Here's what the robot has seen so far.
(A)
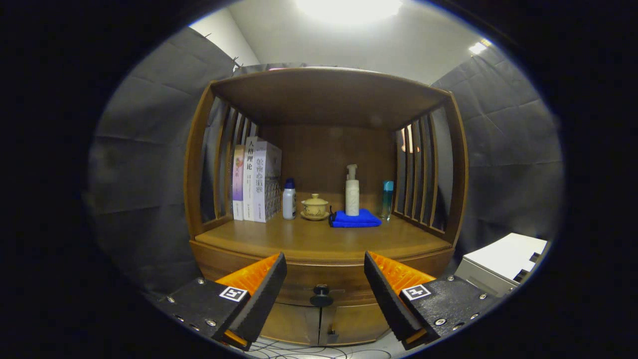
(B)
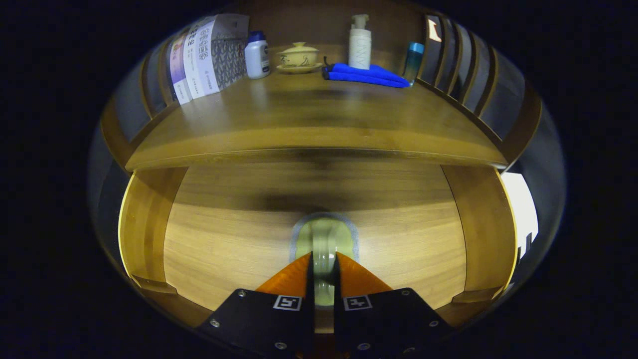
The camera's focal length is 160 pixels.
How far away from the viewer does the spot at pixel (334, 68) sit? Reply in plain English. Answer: Along the camera's viewing axis, the spot at pixel (334, 68) is 7.5 in out.
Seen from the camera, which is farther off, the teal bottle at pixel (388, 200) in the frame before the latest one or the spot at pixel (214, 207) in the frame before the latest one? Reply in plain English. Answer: Of the teal bottle at pixel (388, 200) in the frame before the latest one and the spot at pixel (214, 207) in the frame before the latest one, the one with the larger depth is the teal bottle at pixel (388, 200) in the frame before the latest one.
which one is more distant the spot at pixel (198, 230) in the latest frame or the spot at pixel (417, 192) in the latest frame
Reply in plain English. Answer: Of the spot at pixel (198, 230) in the latest frame and the spot at pixel (417, 192) in the latest frame, the more distant from the viewpoint is the spot at pixel (417, 192) in the latest frame.
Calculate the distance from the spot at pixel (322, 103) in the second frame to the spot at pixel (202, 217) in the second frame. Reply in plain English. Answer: The vector from the spot at pixel (322, 103) in the second frame to the spot at pixel (202, 217) in the second frame has a length of 9.0 in.
